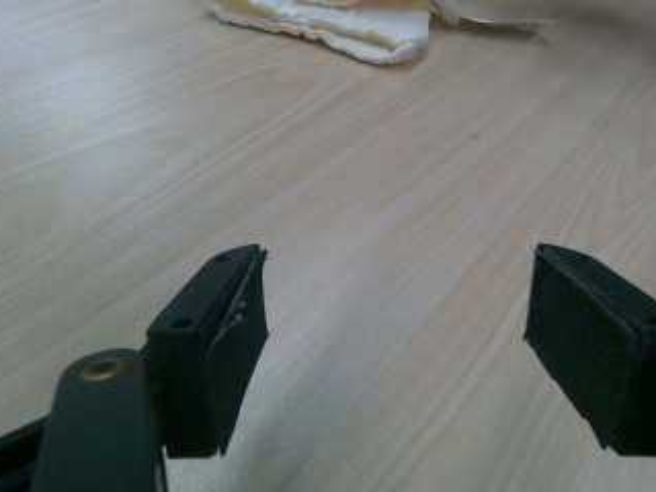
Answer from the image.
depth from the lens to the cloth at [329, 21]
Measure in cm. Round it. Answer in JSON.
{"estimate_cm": 28}
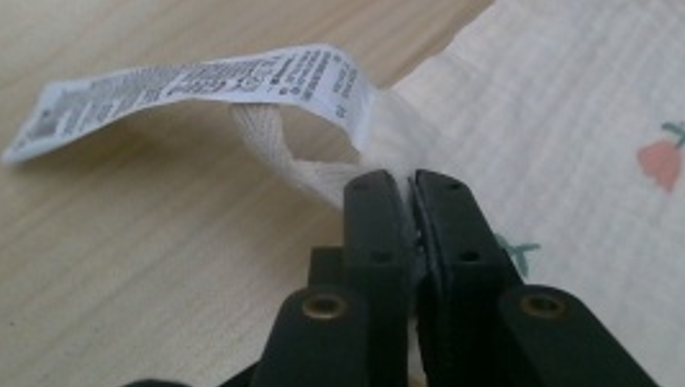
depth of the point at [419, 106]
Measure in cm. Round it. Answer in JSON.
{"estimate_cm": 15}
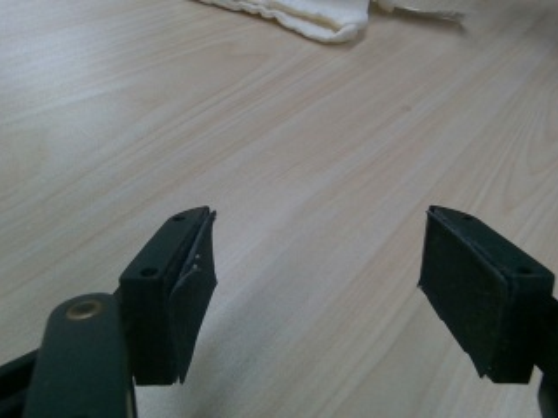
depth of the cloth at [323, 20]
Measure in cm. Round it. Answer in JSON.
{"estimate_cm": 27}
